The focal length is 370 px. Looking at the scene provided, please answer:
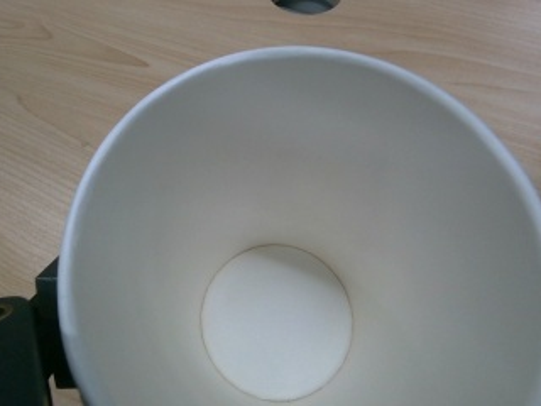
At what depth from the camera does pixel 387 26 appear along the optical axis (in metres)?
0.24

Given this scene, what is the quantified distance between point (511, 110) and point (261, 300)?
0.568ft

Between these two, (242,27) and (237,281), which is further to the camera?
(242,27)

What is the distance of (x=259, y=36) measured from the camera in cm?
22.9

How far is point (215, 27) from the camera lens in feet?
0.76

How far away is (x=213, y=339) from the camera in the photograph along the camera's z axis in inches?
4.77

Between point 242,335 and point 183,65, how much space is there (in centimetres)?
16.2

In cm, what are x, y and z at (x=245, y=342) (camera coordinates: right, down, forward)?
(-0.8, 4.6, 12.1)

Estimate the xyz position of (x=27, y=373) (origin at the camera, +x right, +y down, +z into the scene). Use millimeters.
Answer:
(-32, 23, 47)

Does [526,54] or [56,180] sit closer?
[56,180]

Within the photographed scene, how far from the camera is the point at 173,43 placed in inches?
8.80

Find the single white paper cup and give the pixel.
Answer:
(315, 235)

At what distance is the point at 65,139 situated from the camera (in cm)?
18.6

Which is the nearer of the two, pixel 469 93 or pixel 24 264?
pixel 24 264

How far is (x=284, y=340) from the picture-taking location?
0.12m

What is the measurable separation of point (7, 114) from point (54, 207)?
0.07 m

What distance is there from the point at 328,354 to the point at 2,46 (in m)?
0.26

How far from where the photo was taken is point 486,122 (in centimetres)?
19.9
